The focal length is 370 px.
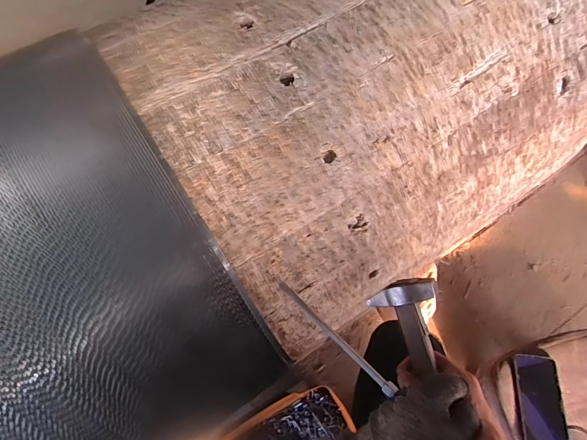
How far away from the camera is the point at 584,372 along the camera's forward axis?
0.67m

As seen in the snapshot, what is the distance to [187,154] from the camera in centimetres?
36.2

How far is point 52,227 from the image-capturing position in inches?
13.03

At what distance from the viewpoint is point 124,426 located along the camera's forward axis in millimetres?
384

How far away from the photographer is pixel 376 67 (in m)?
0.41

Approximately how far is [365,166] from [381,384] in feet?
0.74

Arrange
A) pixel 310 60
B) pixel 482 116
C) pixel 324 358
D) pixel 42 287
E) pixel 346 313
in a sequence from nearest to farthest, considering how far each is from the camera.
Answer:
1. pixel 42 287
2. pixel 310 60
3. pixel 482 116
4. pixel 346 313
5. pixel 324 358

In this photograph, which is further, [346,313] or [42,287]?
[346,313]

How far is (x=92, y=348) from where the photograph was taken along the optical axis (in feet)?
1.13

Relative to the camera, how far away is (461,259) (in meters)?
0.99

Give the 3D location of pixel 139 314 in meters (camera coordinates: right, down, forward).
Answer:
(-0.150, 0.092, 0.357)

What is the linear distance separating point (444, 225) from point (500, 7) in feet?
0.92

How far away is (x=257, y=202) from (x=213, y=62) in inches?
6.24

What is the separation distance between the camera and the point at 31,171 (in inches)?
13.26

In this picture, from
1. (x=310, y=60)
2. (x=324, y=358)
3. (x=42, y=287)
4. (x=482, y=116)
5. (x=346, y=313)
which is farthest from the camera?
(x=324, y=358)

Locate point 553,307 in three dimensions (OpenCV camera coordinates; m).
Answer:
(0.664, 0.223, 0.931)

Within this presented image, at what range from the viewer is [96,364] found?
1.143ft

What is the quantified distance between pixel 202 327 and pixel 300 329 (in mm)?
135

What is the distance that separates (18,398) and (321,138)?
379 mm

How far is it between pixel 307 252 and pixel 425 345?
17.2cm

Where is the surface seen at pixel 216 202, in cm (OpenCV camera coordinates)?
(-7.7, -1.7, 36.7)

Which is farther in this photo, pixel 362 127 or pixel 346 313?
pixel 346 313
